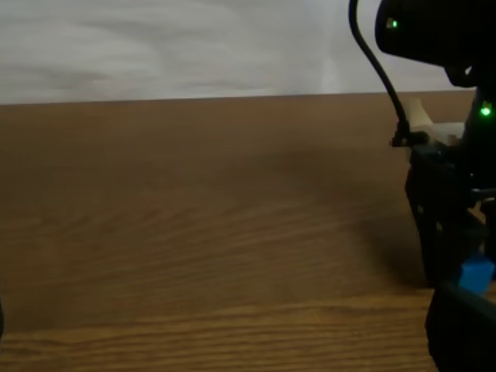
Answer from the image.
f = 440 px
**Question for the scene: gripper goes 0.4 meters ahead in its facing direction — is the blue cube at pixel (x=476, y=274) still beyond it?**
No

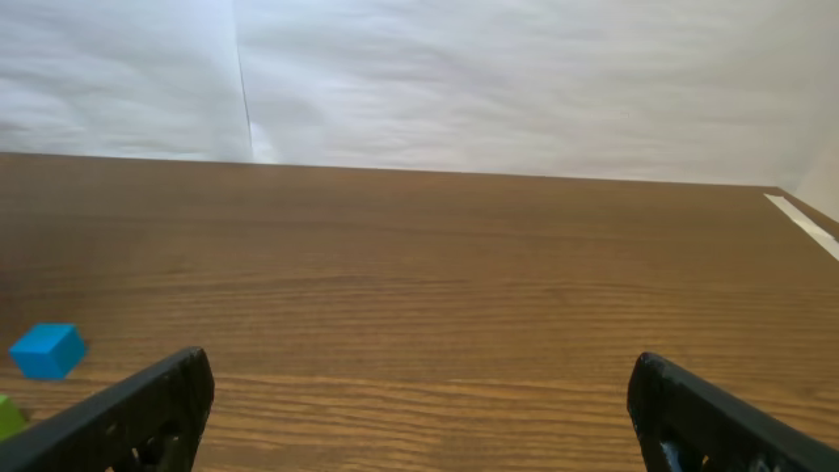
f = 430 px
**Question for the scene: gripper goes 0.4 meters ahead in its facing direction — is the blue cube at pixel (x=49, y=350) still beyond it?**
No

